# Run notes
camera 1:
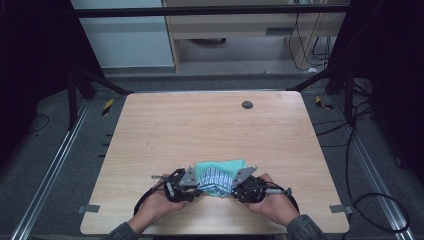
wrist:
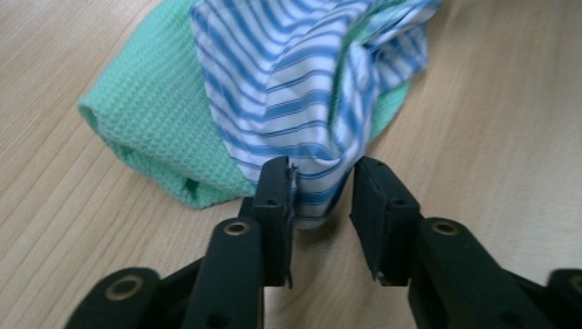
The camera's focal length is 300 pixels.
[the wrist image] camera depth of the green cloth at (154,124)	106 mm
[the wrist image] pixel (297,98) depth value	98 mm
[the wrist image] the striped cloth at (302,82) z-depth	97 mm
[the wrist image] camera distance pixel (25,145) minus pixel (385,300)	34 mm
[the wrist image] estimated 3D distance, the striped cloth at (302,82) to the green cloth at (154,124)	55 mm
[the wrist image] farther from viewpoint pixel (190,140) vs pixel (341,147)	pixel (190,140)
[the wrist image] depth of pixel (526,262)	109 mm
